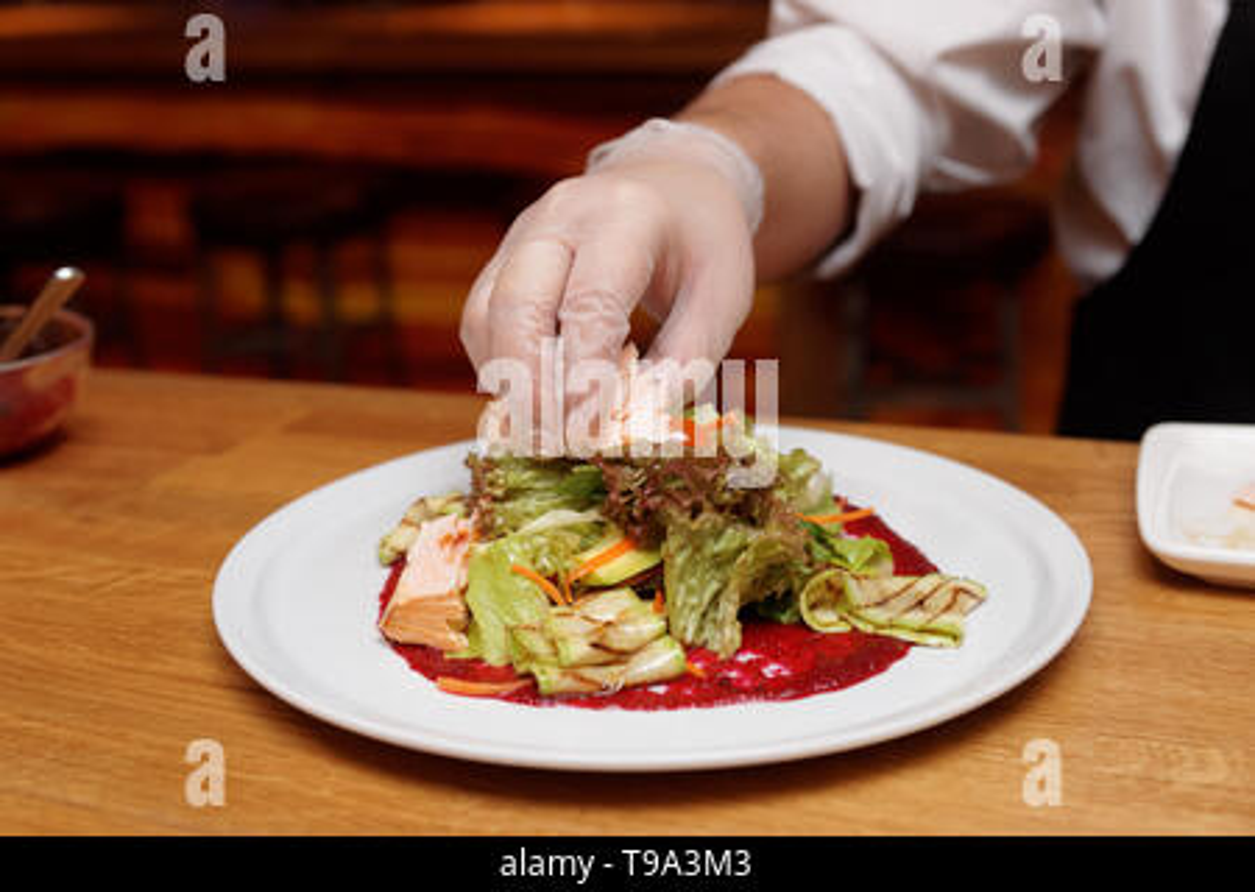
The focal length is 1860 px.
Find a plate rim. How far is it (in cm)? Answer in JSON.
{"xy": [656, 759], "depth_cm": 53.2}
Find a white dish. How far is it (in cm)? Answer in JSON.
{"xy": [391, 703], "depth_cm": 58.6}
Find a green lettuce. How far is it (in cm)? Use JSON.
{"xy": [723, 575], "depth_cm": 62.7}
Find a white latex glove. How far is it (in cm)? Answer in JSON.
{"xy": [626, 255], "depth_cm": 68.5}
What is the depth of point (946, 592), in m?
0.631
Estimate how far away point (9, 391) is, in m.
0.799
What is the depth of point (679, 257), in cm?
74.6
